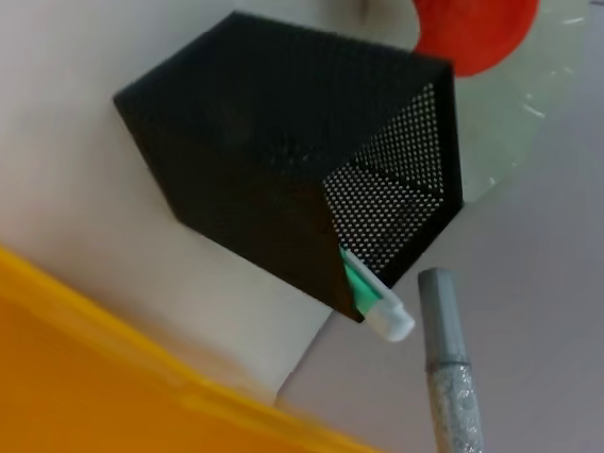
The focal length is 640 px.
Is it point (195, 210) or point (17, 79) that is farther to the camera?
point (195, 210)

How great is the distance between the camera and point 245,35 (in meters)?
0.265

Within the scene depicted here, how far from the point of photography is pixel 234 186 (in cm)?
22.8

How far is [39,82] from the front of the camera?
0.755 ft

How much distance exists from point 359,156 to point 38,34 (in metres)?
0.138

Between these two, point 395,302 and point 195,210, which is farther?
point 195,210

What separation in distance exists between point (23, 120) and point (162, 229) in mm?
83

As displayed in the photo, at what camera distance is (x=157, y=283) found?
30.6 cm

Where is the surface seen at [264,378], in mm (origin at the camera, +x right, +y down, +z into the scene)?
(-23, 94, 401)

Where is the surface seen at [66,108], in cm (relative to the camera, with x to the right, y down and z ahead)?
(-8.7, -4.4, 24.1)

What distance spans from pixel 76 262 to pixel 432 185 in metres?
0.150

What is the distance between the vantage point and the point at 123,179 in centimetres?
27.0

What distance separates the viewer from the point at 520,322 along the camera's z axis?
38.4 centimetres

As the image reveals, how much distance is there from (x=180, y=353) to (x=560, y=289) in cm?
22.4

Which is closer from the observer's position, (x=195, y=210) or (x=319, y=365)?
(x=195, y=210)

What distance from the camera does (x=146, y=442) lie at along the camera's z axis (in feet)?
1.087

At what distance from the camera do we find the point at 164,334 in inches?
12.66
